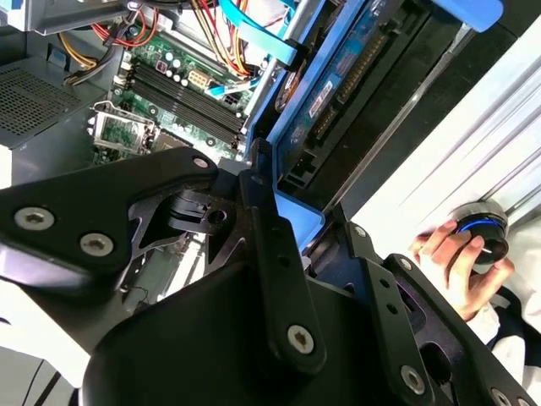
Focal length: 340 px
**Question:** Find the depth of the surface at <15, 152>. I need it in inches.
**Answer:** 11.1

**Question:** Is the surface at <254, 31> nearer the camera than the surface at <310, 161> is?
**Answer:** no

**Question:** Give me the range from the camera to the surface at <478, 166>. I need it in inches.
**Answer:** 15.4

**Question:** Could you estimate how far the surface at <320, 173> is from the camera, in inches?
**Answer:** 5.1

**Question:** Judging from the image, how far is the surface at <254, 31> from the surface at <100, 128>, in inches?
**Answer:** 11.5

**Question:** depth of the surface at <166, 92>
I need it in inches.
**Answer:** 14.5

